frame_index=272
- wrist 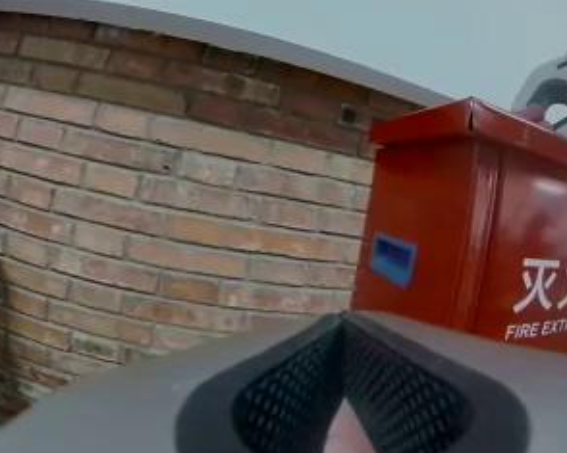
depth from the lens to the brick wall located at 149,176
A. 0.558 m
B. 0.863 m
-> A.
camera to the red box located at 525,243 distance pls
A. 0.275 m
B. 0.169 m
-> B.
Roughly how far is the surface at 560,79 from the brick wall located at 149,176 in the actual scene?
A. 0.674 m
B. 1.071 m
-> A.
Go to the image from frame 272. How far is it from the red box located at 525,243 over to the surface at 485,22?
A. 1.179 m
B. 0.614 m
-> B.
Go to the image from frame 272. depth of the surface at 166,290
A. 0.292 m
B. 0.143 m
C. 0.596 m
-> C.
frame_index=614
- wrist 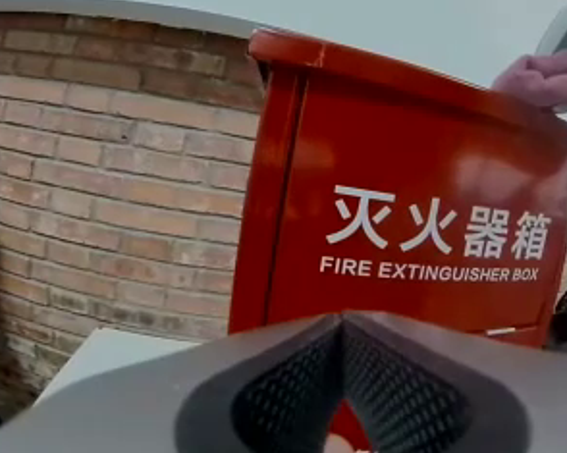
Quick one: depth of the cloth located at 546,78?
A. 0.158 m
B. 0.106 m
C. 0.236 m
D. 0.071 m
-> A.
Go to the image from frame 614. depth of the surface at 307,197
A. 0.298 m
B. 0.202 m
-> B.
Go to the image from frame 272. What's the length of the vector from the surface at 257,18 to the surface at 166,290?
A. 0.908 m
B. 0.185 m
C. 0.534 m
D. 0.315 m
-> C.
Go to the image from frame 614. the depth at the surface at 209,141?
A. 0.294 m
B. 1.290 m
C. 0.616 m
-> C.
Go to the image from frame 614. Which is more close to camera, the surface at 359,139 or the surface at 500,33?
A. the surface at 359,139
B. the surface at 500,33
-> A.
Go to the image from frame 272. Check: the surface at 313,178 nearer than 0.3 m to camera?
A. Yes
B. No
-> B.
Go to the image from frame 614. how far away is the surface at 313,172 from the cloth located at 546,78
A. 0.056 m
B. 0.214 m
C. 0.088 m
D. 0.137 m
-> B.
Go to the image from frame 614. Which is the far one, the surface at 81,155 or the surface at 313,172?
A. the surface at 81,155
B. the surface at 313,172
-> A.
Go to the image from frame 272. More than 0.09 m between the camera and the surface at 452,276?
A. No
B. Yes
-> B.
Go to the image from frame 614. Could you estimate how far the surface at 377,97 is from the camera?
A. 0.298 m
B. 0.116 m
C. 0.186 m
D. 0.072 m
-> C.
